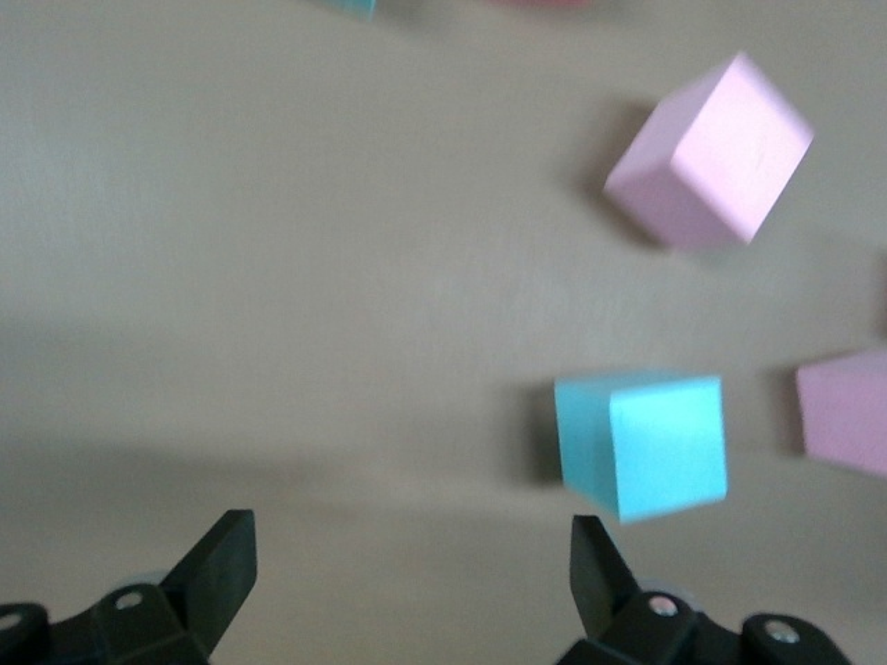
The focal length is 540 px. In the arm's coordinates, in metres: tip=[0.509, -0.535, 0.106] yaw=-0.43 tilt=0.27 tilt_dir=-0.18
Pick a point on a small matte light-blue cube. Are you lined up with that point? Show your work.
Small matte light-blue cube: at (639, 432)
Going straight down, the gripper lands at: (369, 456)
Gap right in the picture ≈ 0.119 m
Gap up in the picture ≈ 0.014 m
Picture right, in the arm's axes = (cos(yaw), sin(yaw)) = (cos(-0.43), sin(-0.43)) = (0.909, -0.417)
Picture up, in the arm's axes = (-sin(yaw), cos(yaw)) = (0.417, 0.909)
Move = gap right × picture right + gap up × picture up = 0.119 × (0.909, -0.417) + 0.014 × (0.417, 0.909) = (0.114, -0.037) m
Goal = tip + move = (0.509, -0.535) + (0.114, -0.037) = (0.623, -0.572) m
Distance to move = √(0.114² + (-0.037)²) = 0.120 m
Lined up (within 0.02 m)? 0.120 ≥ 0.02, so no
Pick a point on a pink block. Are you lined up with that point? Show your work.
Pink block: at (703, 172)
Going straight down, the gripper lands at: (369, 456)
Gap right in the picture ≈ 0.154 m
Gap up in the picture ≈ 0.136 m
Picture right, in the arm's axes = (cos(yaw), sin(yaw)) = (cos(-0.43), sin(-0.43)) = (0.909, -0.417)
Picture up, in the arm's axes = (-sin(yaw), cos(yaw)) = (0.417, 0.909)
Move = gap right × picture right + gap up × picture up = 0.154 × (0.909, -0.417) + 0.136 × (0.417, 0.909) = (0.197, 0.059) m
Goal = tip + move = (0.509, -0.535) + (0.197, 0.059) = (0.706, -0.476) m
Distance to move = √(0.197² + 0.059²) = 0.206 m
Lined up (within 0.02 m)? 0.206 ≥ 0.02, so no
